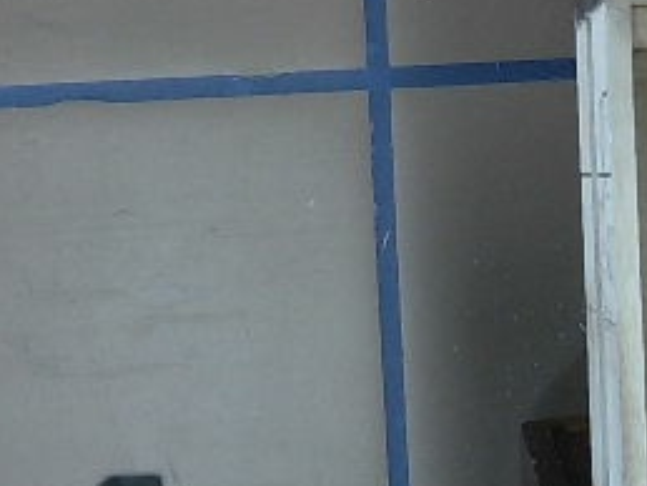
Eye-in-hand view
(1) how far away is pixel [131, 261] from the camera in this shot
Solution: roughly 21 inches
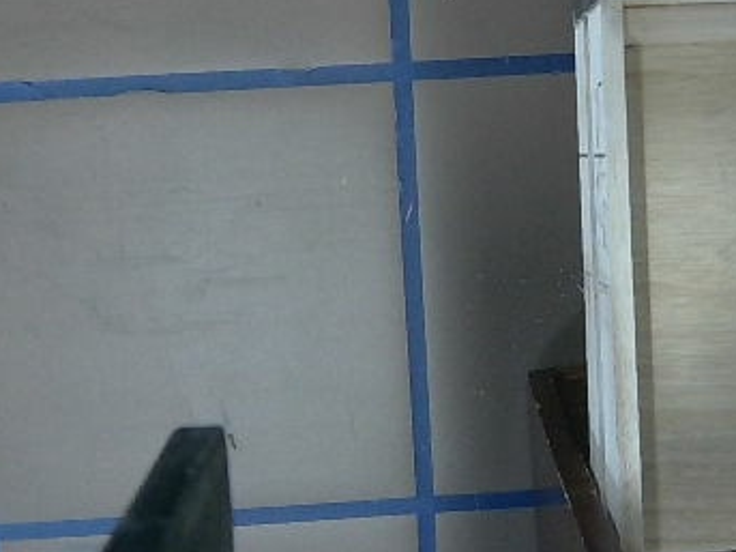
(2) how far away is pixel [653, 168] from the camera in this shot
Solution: roughly 16 inches
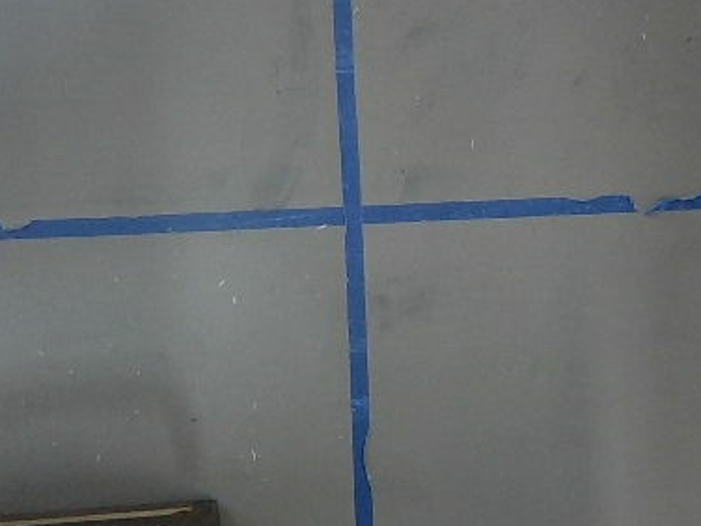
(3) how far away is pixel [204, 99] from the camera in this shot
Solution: roughly 18 inches
